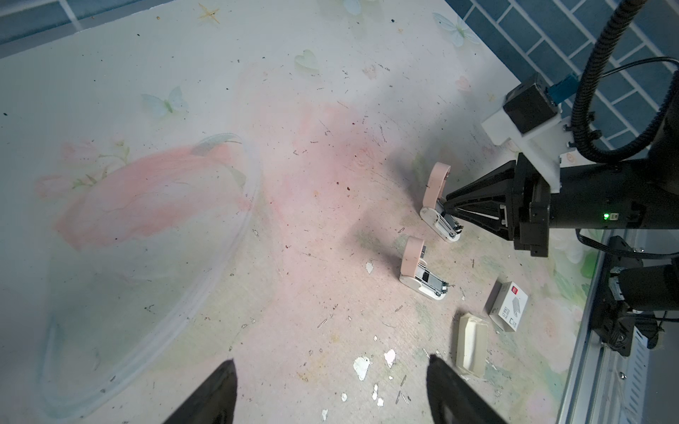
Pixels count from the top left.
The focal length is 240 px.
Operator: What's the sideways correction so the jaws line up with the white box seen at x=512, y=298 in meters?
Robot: right 0.249 m
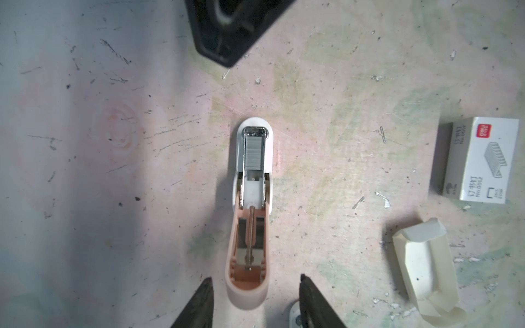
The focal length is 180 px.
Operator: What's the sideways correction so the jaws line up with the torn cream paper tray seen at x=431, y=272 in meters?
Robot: right 0.144 m
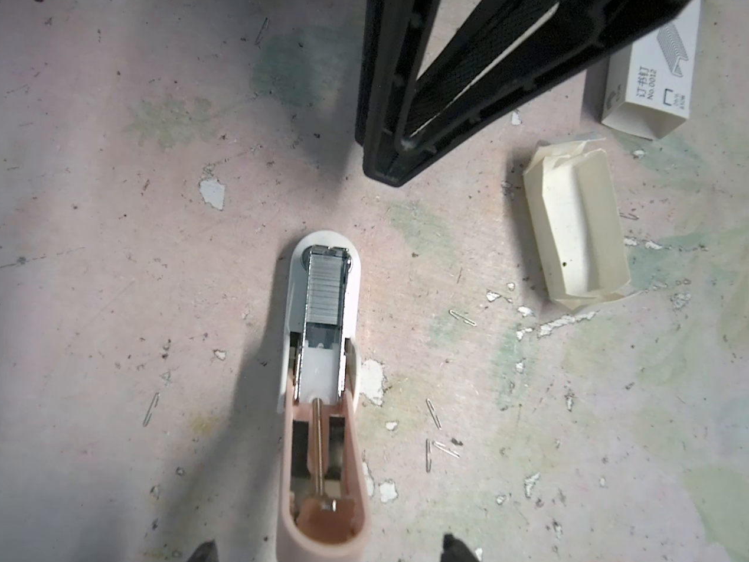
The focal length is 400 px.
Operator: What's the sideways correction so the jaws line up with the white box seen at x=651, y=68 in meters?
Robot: right 0.142 m
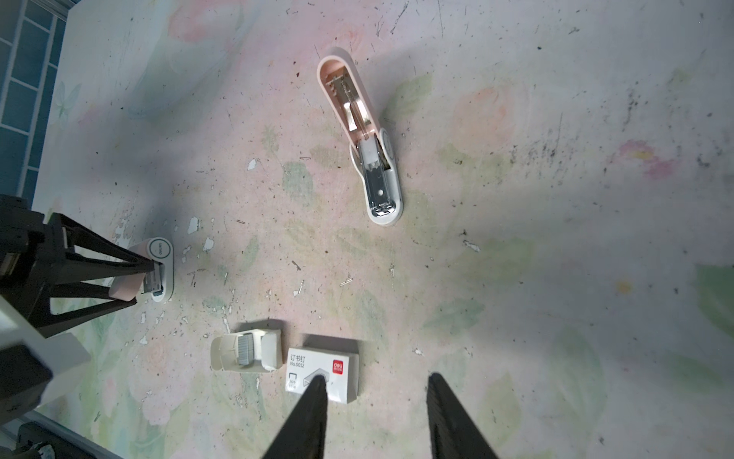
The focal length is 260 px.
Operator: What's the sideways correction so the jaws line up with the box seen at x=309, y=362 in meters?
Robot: left 0.046 m
